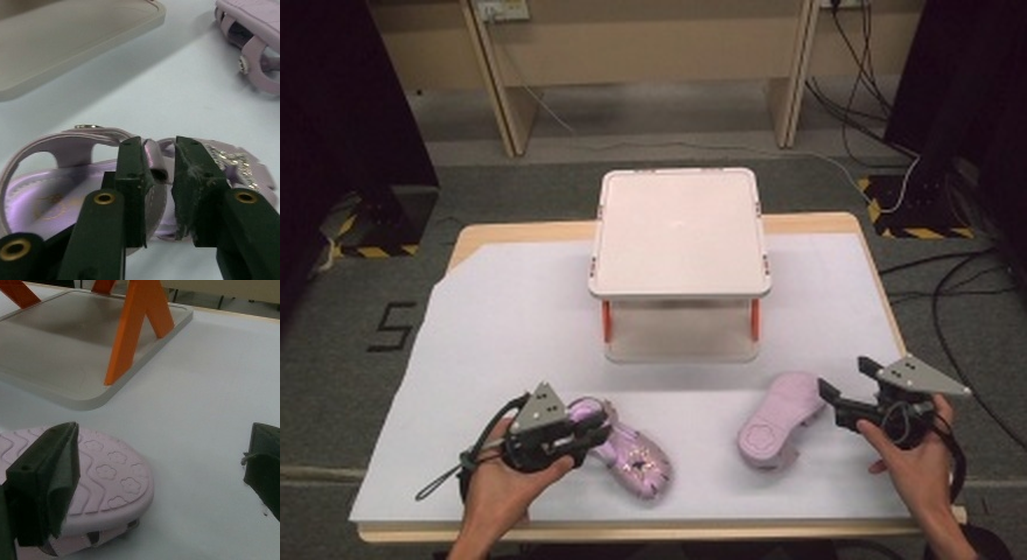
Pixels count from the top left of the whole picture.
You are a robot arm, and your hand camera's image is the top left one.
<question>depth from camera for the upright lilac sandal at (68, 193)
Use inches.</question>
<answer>About 6.8 in</answer>
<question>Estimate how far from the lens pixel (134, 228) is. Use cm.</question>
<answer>About 7.6 cm</answer>
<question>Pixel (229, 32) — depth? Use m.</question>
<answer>About 0.301 m</answer>
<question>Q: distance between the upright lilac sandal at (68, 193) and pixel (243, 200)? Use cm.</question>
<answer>About 12.9 cm</answer>
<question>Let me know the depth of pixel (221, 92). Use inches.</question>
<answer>About 10.1 in</answer>
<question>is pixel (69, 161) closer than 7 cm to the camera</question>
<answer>No</answer>
